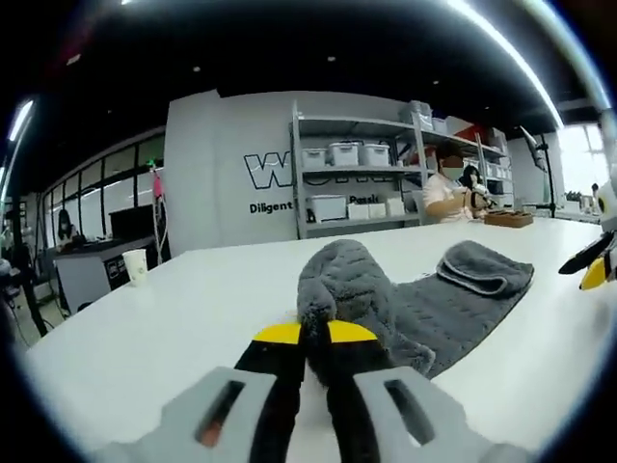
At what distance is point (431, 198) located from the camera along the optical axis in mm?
1215

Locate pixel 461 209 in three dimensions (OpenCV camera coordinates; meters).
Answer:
(0.975, -0.140, 1.069)

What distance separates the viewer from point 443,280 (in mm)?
283

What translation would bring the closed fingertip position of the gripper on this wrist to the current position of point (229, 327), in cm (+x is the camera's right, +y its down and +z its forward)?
(-10.5, 7.5, 10.4)

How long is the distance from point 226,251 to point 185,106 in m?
2.502

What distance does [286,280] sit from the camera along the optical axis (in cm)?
40.3

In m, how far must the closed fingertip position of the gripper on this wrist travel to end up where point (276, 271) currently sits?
0.353

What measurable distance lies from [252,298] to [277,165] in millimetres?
2375

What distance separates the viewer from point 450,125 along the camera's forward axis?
303.6 cm

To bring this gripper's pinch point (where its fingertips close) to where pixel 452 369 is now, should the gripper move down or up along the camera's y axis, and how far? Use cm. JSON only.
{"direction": "down", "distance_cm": 6.9}

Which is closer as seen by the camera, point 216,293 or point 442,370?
point 442,370

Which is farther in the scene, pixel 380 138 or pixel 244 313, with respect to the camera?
pixel 380 138

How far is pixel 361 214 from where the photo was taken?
7.358 ft

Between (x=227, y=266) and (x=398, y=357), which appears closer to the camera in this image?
(x=398, y=357)

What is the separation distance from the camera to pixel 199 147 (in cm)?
208.6

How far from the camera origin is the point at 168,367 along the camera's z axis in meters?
0.133

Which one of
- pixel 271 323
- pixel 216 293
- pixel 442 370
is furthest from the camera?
pixel 216 293

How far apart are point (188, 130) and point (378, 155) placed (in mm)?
2348

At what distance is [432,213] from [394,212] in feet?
4.079

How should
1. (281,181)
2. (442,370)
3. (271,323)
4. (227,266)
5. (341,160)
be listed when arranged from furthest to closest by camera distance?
(281,181) > (341,160) > (227,266) > (271,323) > (442,370)

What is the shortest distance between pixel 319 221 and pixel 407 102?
277.5 centimetres

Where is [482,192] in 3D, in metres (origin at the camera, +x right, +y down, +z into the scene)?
(0.976, -0.222, 0.849)

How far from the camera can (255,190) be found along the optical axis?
244.3cm

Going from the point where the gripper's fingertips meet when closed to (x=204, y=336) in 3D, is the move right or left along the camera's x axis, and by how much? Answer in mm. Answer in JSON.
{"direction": "left", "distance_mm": 131}

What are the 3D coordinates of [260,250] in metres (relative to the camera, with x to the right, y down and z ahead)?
(-0.190, 0.070, 0.732)

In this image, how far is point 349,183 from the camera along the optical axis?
2.664 meters

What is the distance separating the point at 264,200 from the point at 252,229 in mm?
394
